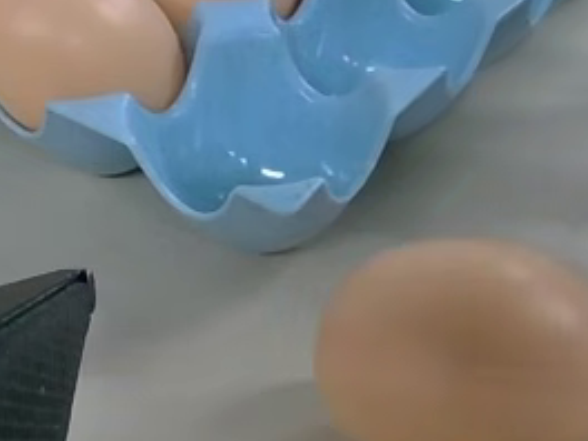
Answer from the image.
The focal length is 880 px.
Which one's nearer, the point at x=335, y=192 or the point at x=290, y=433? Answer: The point at x=290, y=433.
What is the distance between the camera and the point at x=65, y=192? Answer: Around 20.2 centimeters.
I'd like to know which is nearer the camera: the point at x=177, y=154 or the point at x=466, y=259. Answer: The point at x=466, y=259.
